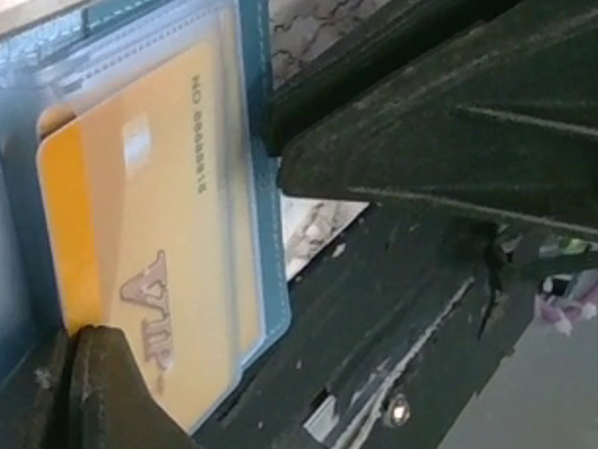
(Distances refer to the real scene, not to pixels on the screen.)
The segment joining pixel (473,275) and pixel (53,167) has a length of 236 mm.
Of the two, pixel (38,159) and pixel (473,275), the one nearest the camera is pixel (38,159).
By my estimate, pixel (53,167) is 139 mm from the camera.
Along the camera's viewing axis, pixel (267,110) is 187 mm out.
